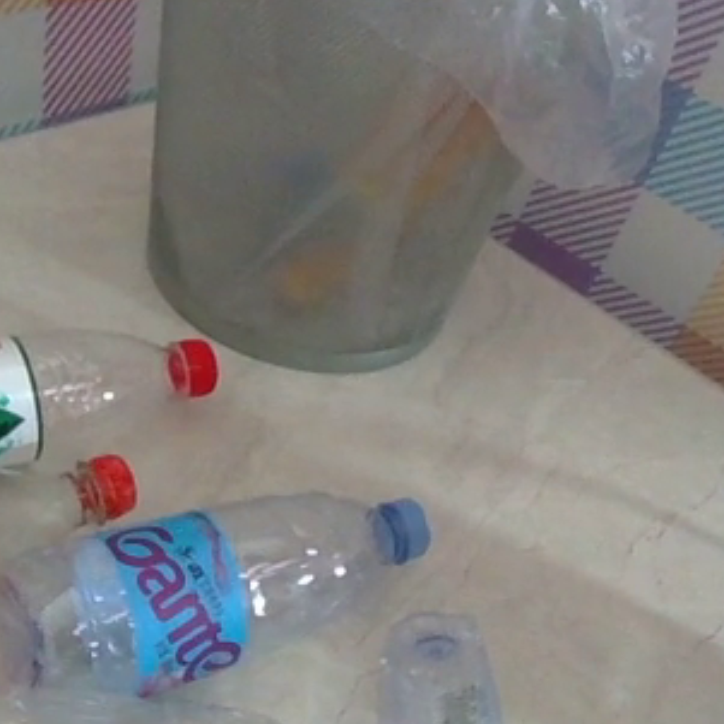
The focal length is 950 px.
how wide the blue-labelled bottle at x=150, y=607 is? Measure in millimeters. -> 64 millimeters
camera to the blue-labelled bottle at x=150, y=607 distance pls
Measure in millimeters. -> 367 millimeters
